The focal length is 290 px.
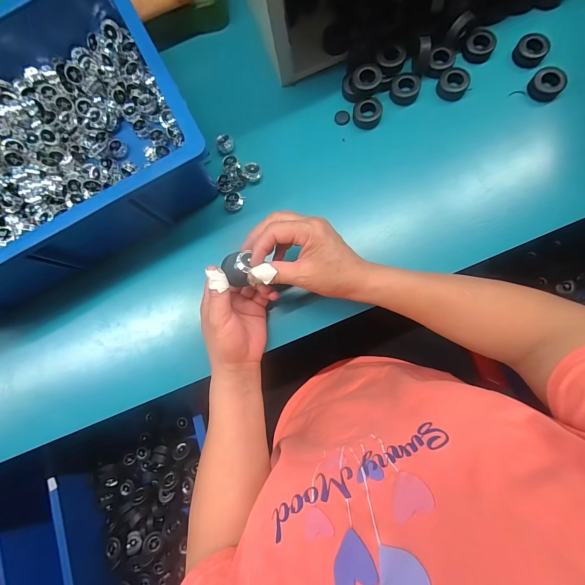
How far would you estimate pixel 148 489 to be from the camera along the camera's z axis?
23.20 inches

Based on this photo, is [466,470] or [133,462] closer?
[466,470]

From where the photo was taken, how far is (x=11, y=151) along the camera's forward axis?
15.92 inches

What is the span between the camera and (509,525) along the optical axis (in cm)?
15.6

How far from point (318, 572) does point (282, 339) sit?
0.729 ft

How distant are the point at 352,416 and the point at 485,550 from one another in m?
0.180

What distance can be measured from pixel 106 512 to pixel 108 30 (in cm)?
84.5

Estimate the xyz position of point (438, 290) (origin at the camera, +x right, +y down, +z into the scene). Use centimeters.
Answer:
(14.5, -0.2, 28.9)

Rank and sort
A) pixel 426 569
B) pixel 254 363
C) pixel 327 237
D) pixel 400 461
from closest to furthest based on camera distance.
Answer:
1. pixel 426 569
2. pixel 400 461
3. pixel 327 237
4. pixel 254 363

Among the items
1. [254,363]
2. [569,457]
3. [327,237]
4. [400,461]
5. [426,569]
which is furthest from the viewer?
[254,363]

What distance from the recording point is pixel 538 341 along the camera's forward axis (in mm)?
265

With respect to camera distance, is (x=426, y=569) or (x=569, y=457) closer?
(x=426, y=569)

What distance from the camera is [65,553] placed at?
1.736ft

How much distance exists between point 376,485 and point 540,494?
0.313 ft

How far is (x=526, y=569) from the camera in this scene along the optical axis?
0.138 meters

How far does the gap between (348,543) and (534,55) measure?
0.619 metres

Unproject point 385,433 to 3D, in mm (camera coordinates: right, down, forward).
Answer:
(82, 124, 254)

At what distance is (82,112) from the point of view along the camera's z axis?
1.391 ft

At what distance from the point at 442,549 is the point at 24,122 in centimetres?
65.2

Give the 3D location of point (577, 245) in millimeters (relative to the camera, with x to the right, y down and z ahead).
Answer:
(591, -98, 600)

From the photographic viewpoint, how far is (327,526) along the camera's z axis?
0.199 meters

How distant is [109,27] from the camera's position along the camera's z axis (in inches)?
16.00

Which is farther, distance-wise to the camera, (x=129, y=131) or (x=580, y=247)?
(x=580, y=247)
